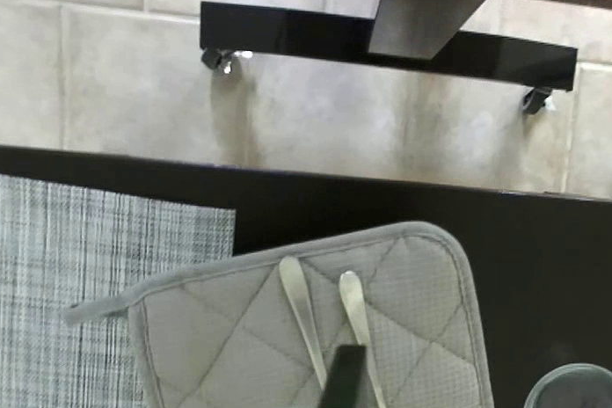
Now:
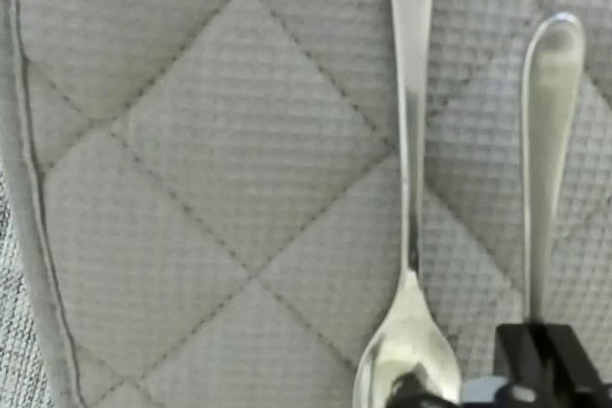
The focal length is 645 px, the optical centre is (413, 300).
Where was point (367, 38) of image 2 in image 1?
[290, 332]
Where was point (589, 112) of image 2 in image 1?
[394, 331]
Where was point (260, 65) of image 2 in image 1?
[250, 354]
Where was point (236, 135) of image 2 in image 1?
[246, 383]
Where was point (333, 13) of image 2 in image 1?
[274, 326]
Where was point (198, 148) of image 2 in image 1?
[232, 392]
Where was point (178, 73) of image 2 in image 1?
[218, 366]
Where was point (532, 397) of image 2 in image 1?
on the gripper
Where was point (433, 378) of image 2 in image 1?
out of view
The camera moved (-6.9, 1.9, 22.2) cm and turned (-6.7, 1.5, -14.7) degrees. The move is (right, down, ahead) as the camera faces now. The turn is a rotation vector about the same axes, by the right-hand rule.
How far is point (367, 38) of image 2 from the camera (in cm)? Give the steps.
Same point in image 1: (290, 332)
Lens distortion: small
Corrected for the turn = (290, 332) rotated by (6.7, -1.5, 14.7) degrees = (278, 222)
Shift in y = 222 - 38 = 184 px
Pixels from centre = 222 - 300 = -78 px
Depth = (focal length × move down - pixels from centre × move ahead) / shift = (645 × 1.9 - (-78) × 22.2) / 184 = (1225.5 - (-1731.6)) / 184 = 2957.1 / 184 = 16.1 cm
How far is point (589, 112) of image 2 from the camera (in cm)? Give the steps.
Same point in image 1: (394, 331)
Lens distortion: small
Corrected for the turn = (394, 331) rotated by (6.7, -1.5, 14.7) degrees = (380, 248)
Shift in x = 380 - 589 = -209 px
Pixels from centre = 380 - 413 = -33 px
Depth = (focal length × move right - pixels from centre × move ahead) / shift = (645 × (-6.9) - (-33) × 22.2) / (-209) = (-4450.5 - (-732.6)) / (-209) = -3717.9 / (-209) = 17.8 cm
